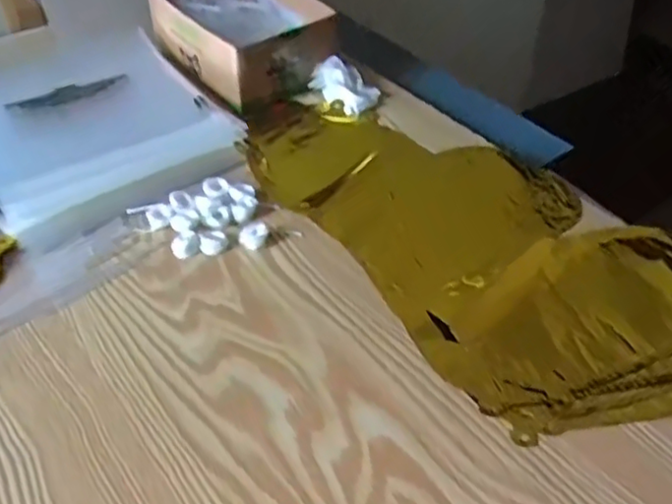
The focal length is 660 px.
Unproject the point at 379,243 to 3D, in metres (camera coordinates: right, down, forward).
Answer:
(0.034, -0.007, 0.525)

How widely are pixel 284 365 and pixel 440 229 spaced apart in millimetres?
178

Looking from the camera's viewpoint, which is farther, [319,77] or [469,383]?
[319,77]

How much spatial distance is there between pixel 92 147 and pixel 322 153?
206mm

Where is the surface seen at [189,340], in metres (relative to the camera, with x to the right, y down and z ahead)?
(-0.101, 0.060, 0.454)

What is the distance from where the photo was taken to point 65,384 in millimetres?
428

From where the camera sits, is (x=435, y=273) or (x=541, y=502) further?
(x=435, y=273)

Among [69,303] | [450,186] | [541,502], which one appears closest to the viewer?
[541,502]

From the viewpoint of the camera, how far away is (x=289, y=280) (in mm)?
495

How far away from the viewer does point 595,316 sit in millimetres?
459

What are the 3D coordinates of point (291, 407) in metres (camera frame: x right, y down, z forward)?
(-0.028, 0.097, 0.413)

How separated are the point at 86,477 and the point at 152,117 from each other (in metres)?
0.352

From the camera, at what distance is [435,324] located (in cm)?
45.7

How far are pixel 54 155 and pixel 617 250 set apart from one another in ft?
1.580

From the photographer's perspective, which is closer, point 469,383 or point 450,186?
point 469,383

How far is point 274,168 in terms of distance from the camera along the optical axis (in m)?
0.586

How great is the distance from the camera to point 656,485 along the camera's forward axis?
1.240 feet

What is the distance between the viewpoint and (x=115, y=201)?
1.798 feet

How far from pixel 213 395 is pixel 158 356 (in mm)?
51

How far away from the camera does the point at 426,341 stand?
17.71 inches

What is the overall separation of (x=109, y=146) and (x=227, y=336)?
243mm

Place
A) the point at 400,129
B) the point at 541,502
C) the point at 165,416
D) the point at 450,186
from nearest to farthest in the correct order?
the point at 541,502 < the point at 165,416 < the point at 450,186 < the point at 400,129

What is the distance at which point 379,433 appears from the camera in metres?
0.400
